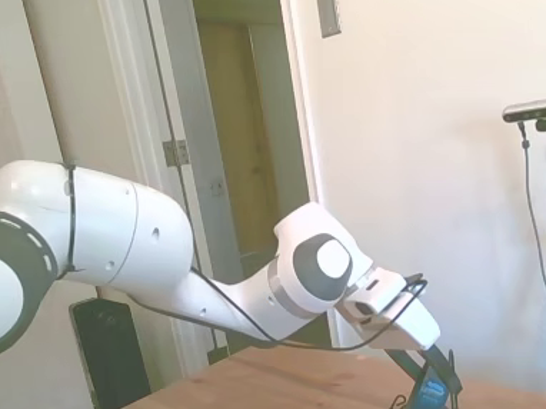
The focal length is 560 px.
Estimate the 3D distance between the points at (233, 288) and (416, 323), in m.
0.251
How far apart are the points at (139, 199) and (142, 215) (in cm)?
1.7
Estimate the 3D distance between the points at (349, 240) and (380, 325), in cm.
13.2
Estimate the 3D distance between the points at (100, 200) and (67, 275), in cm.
7.5
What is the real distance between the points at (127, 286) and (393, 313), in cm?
33.7
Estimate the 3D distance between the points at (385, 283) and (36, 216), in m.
0.429
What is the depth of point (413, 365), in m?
0.888
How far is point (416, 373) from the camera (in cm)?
88.8
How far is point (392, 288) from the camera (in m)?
0.751
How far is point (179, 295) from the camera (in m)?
0.625
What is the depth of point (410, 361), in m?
0.887
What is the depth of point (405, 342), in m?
0.783
